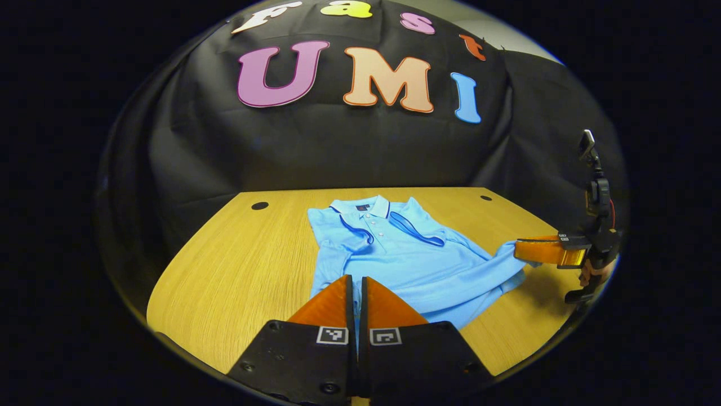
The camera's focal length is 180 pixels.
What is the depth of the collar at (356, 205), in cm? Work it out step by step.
Actual span ≈ 15.7 cm
Endpoints: (330, 205), (389, 206)
Apparent span = √((389 - 330)² + (206 - 205)²) = 59 px
Depth = focal length · actual span / apparent span = 180 · 15.7 / 59 = 47.9 cm
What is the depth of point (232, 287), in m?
0.202
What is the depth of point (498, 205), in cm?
52.9
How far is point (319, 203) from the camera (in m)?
0.517
